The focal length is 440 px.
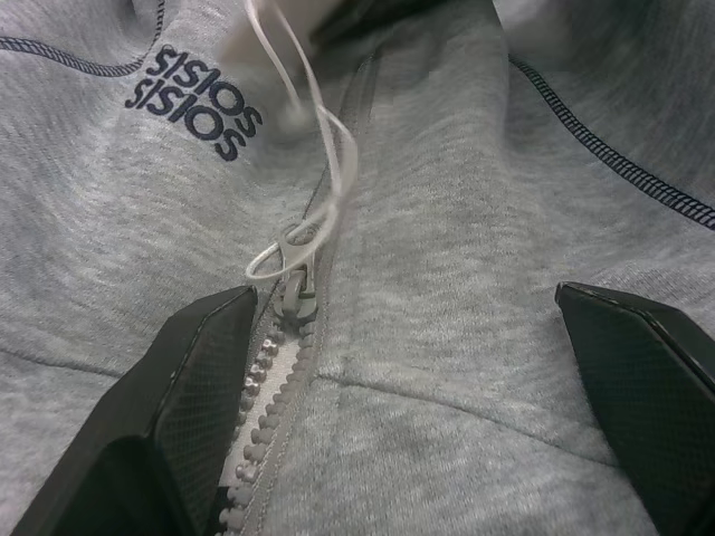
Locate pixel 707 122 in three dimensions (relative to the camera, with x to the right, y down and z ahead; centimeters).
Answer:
(8.5, -3.6, 10.5)

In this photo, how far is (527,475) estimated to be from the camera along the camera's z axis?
80mm

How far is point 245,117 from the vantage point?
126 millimetres

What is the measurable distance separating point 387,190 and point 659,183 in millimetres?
71

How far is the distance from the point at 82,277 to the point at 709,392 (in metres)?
0.12

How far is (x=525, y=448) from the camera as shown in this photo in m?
0.08

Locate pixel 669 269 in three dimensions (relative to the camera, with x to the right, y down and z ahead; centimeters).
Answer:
(7.2, 0.0, 10.1)

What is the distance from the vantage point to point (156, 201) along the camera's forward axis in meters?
0.11

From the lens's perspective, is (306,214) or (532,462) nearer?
(532,462)

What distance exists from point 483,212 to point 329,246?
0.129ft

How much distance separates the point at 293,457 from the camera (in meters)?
0.09

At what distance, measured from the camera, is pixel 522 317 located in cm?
10.1

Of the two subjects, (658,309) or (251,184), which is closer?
(658,309)

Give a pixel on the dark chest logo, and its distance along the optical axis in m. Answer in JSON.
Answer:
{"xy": [196, 103], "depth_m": 0.120}

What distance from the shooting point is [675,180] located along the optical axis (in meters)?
0.11

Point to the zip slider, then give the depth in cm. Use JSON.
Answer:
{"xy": [293, 293], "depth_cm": 10.3}

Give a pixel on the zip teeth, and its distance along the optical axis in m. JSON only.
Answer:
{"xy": [258, 430], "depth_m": 0.090}

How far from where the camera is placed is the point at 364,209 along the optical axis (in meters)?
0.12

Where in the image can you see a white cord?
(332, 152)
